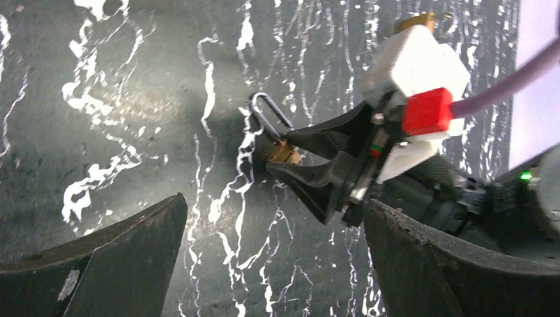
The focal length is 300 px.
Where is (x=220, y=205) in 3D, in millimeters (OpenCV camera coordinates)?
(-54, 43, 271)

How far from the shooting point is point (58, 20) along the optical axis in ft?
0.641

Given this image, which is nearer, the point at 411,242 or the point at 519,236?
the point at 411,242

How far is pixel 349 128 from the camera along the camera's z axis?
0.776 feet

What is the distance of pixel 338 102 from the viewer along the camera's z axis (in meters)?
0.356

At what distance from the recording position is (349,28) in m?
0.360

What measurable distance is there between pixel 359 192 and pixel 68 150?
19.5cm

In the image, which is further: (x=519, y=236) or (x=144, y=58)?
(x=144, y=58)

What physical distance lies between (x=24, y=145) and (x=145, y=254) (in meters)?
0.149

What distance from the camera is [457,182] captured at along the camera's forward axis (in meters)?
0.198

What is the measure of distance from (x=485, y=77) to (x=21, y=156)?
73.0cm

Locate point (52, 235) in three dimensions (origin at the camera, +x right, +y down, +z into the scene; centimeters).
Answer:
(-15.3, 5.2, 19.8)

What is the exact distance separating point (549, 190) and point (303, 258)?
241 millimetres

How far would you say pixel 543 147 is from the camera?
2.224 feet

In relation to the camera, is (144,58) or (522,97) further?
(522,97)

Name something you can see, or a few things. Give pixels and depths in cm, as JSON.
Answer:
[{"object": "shackle", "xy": [270, 113], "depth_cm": 29.9}, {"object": "padlock", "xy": [283, 153], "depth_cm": 29.6}]

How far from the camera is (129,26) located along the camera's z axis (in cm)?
22.0

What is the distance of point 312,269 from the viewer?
345 mm
